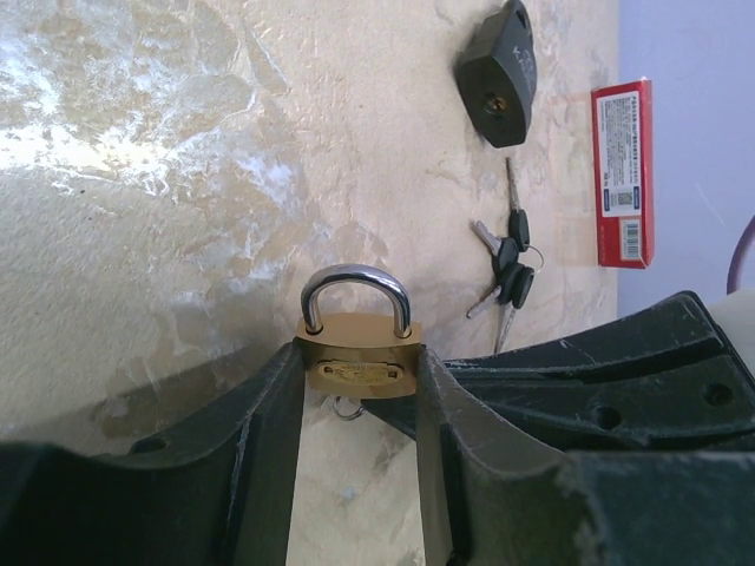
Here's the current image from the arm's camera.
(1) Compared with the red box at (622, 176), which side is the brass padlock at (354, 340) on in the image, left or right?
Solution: left
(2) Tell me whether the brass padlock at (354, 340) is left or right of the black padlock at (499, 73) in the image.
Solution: left
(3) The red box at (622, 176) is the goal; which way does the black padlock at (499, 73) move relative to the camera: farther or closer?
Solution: farther
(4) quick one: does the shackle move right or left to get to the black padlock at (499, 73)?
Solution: right
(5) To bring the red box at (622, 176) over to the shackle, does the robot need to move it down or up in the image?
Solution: down
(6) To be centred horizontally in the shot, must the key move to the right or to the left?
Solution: left
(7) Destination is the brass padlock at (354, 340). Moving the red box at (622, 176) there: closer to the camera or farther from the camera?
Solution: closer
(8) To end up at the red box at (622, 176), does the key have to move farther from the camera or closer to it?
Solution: farther
